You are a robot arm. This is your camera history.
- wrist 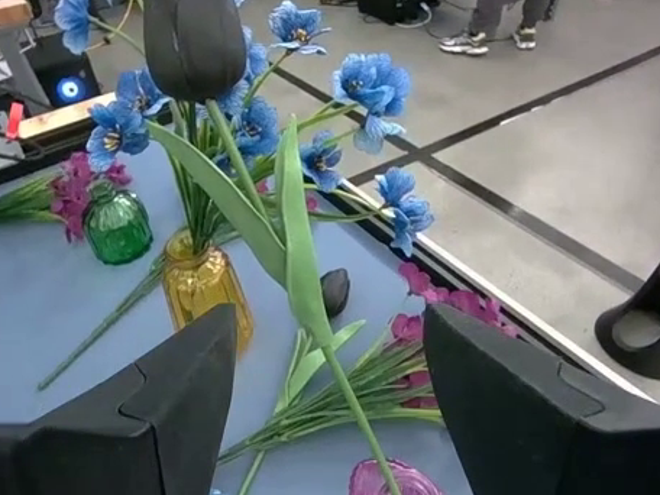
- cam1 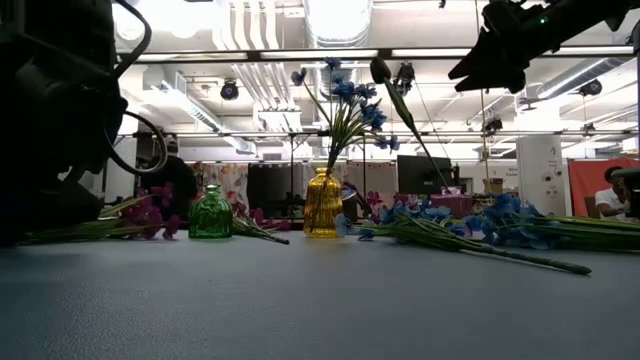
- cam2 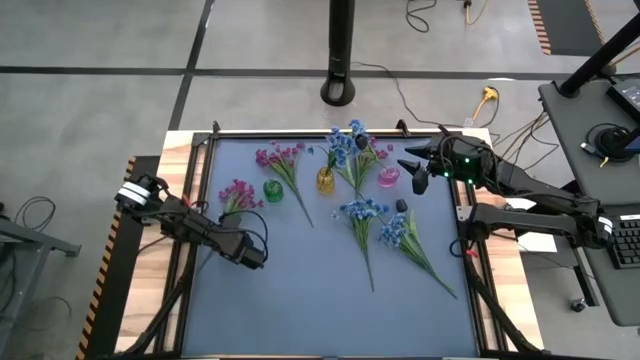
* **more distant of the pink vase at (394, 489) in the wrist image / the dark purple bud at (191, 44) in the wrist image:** pink vase
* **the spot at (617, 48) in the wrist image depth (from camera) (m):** 2.9
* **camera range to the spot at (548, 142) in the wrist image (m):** 2.2
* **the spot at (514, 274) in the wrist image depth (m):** 1.6
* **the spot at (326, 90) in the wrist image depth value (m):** 2.7
